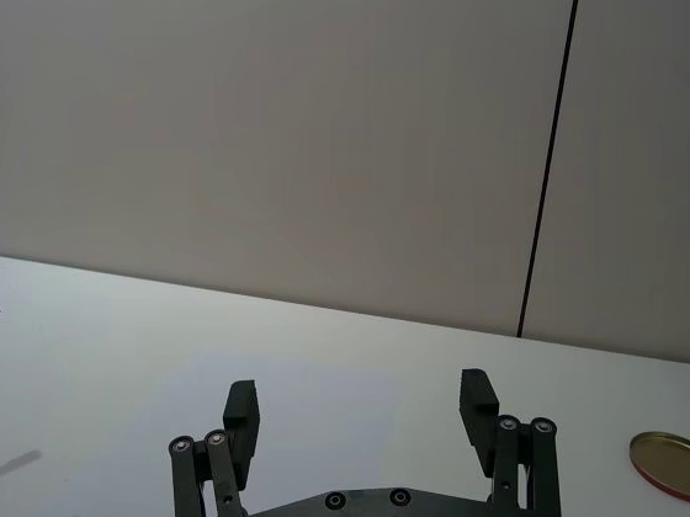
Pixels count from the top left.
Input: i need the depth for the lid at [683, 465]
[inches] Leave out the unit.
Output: 14.5
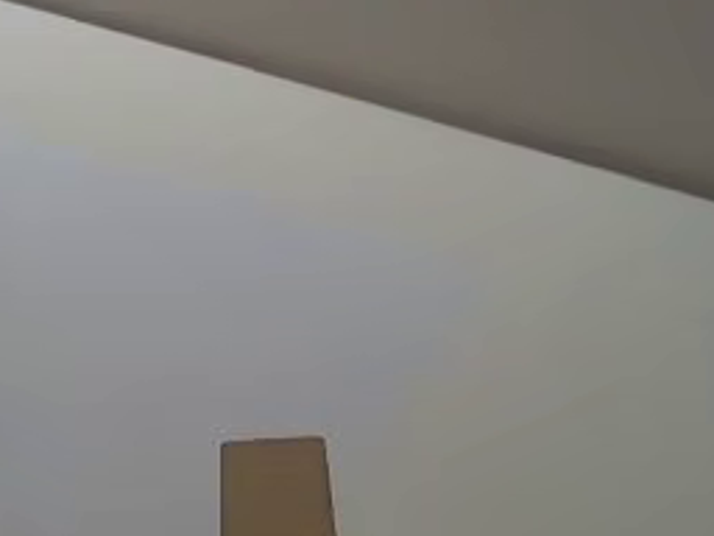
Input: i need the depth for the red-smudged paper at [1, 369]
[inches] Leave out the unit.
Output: 12.6
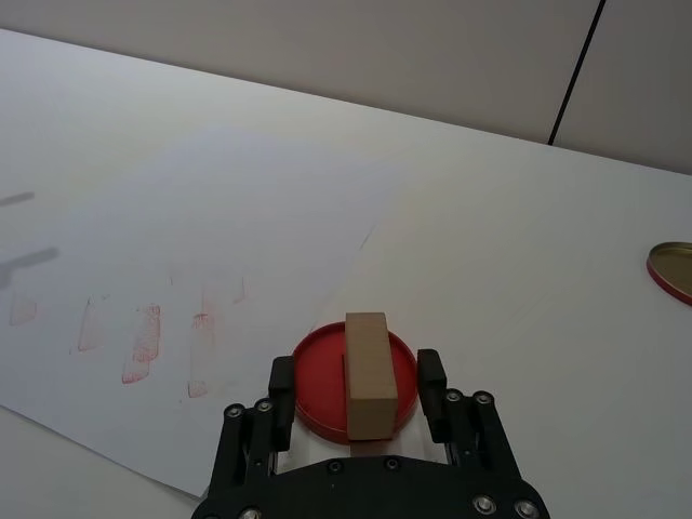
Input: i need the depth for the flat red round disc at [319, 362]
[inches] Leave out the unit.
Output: 8.2
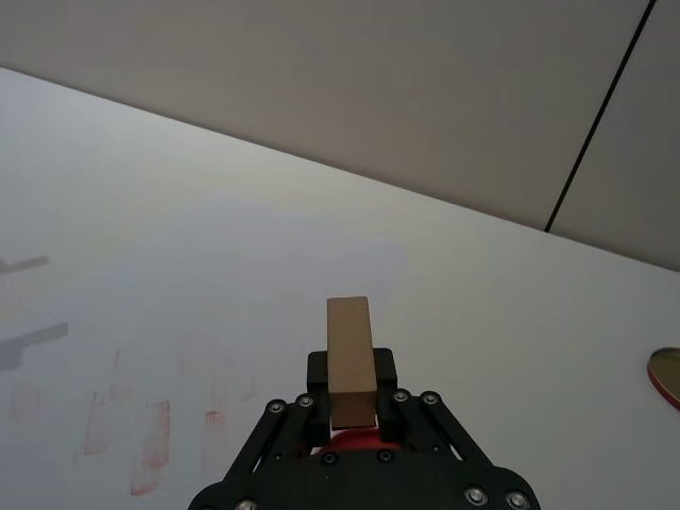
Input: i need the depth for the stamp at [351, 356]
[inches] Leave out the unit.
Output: 6.3
